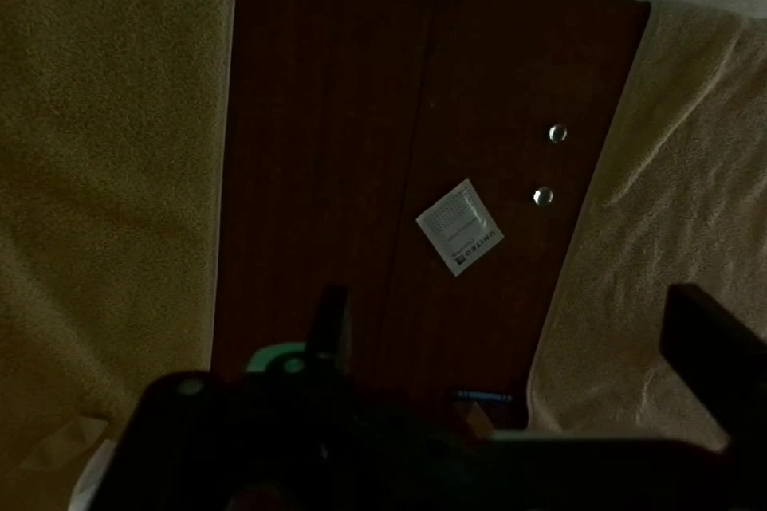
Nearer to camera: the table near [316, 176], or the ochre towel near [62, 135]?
The ochre towel.

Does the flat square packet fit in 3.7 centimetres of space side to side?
No.

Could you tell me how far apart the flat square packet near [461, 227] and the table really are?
15.1 centimetres.

